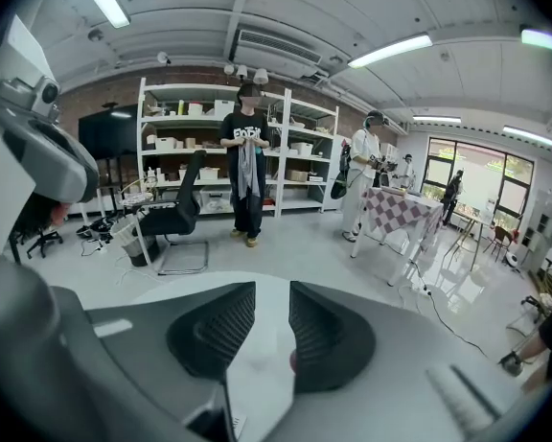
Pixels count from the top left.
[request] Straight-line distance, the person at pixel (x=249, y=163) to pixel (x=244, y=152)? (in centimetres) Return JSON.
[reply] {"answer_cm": 11.5}
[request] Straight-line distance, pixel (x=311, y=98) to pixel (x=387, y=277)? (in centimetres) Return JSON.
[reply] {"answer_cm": 344.1}
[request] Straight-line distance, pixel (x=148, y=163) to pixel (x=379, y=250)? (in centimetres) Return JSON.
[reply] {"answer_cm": 355.1}
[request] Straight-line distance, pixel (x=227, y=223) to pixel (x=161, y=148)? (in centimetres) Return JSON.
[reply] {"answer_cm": 143.0}
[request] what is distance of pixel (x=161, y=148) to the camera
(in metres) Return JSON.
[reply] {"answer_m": 1.499}
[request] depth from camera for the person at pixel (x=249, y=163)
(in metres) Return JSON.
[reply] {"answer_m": 1.301}
